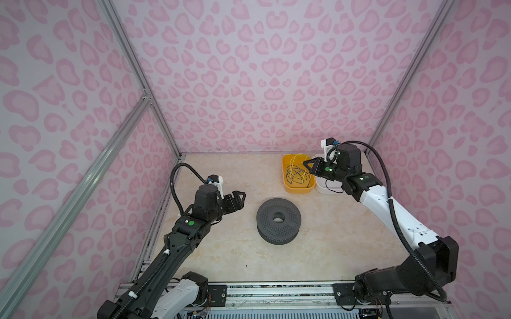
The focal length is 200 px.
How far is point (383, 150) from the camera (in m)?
1.131
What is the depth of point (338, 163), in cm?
63.4
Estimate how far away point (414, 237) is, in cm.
43.4
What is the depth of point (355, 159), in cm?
59.6
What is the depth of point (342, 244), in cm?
87.7
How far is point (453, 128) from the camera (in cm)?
72.4
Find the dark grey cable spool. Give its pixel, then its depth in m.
(282, 233), 0.837 m
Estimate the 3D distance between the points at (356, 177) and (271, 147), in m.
0.719
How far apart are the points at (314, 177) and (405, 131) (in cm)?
48.1
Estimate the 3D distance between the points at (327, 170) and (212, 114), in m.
0.689
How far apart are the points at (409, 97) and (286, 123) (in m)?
0.584
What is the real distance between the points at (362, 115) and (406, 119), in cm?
19.6
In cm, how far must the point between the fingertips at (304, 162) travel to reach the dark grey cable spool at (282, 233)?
31.1
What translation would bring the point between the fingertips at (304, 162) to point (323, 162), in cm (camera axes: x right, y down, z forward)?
5.0, 0.2, -9.1
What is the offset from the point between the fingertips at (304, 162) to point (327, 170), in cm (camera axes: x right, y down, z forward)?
5.7, 3.1, -11.4
